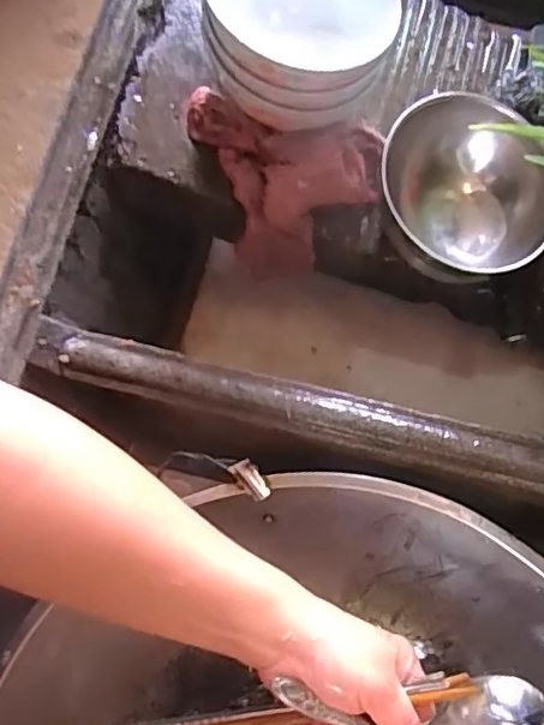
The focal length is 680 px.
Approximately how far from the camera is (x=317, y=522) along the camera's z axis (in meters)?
0.430

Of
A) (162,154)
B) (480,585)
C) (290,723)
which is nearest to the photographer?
(290,723)

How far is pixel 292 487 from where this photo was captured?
413mm

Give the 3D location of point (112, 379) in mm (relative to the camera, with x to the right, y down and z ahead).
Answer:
(-93, 14, 430)

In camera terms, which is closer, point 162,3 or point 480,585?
point 480,585

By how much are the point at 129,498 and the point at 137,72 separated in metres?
0.293

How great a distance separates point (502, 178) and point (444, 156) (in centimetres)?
4.0

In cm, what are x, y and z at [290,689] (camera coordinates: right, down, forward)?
(1.1, 17.9, 35.2)

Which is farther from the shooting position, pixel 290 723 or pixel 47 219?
pixel 47 219

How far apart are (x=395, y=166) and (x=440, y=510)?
21.9 centimetres

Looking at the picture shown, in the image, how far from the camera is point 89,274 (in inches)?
18.59

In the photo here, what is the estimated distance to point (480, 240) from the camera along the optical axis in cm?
46.0

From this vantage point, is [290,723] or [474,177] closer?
[290,723]

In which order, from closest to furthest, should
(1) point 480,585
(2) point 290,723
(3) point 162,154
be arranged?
(2) point 290,723 → (1) point 480,585 → (3) point 162,154

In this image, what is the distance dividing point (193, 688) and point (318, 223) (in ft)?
1.087

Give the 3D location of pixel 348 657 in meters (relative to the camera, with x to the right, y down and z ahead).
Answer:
(0.042, 0.157, 0.341)

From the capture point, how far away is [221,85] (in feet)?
1.552

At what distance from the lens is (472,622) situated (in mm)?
436

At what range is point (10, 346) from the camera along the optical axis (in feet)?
1.385

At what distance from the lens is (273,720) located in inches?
15.05

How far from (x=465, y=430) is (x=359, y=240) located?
15.2 centimetres

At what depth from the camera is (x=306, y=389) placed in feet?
1.367

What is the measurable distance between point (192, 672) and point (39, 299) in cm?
27.0
